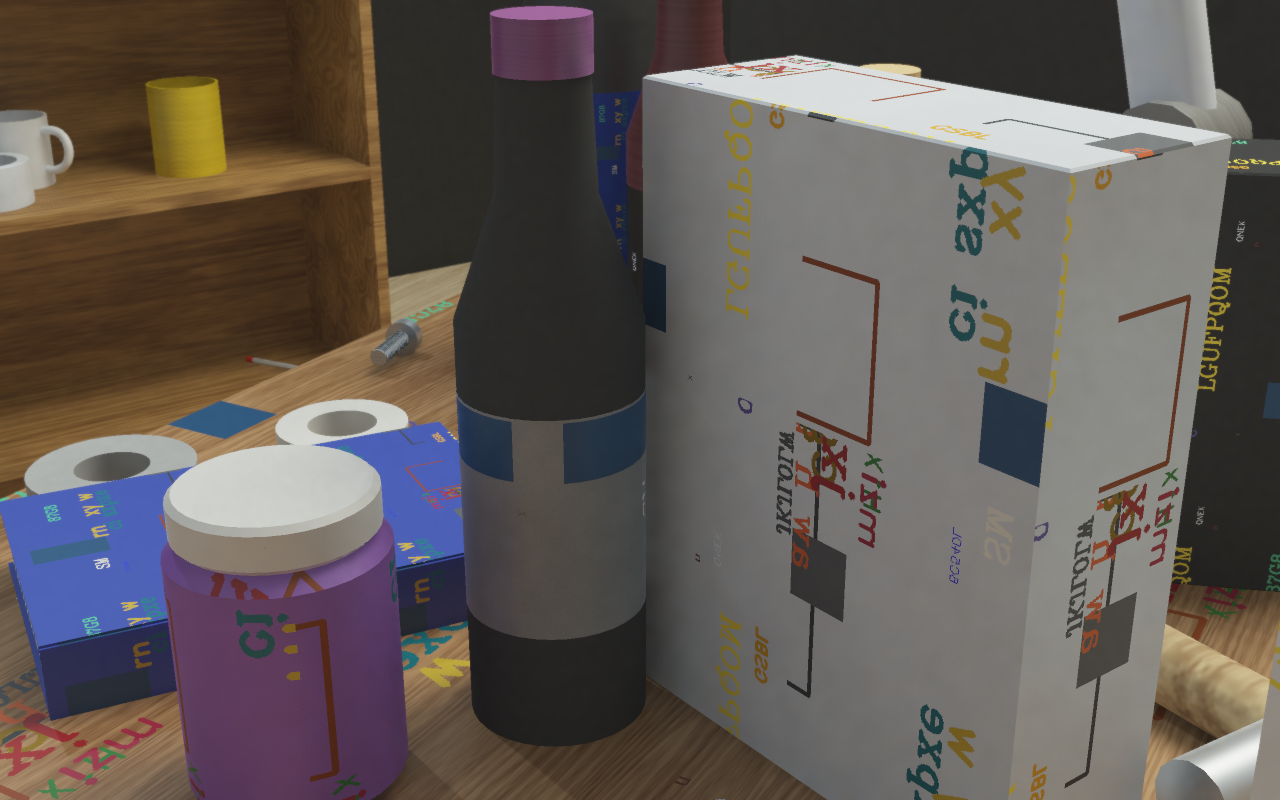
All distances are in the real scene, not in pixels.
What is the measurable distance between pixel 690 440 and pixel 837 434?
0.228 feet

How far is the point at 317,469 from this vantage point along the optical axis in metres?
0.467

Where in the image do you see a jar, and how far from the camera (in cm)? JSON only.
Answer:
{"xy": [285, 626], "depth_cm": 43.8}

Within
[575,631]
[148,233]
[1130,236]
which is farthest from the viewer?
[148,233]

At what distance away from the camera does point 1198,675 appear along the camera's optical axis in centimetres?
50.6

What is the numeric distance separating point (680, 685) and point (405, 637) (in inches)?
4.32

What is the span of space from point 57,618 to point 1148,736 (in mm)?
357

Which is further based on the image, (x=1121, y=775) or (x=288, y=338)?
(x=288, y=338)

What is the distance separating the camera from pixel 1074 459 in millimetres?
388

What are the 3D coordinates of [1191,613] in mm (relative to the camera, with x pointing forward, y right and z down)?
(590, 209, 81)

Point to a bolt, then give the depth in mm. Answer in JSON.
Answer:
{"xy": [397, 341], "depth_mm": 846}

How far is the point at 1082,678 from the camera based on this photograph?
0.421 m

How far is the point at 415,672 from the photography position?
552 millimetres

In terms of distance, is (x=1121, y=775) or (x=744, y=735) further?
(x=744, y=735)

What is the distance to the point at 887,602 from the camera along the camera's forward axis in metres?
0.437

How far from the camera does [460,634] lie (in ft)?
1.891

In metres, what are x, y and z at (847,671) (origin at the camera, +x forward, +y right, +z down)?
(0.458, 0.061, 0.080)

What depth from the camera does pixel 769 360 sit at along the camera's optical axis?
45.5cm

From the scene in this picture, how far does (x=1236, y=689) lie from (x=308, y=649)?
29.0cm
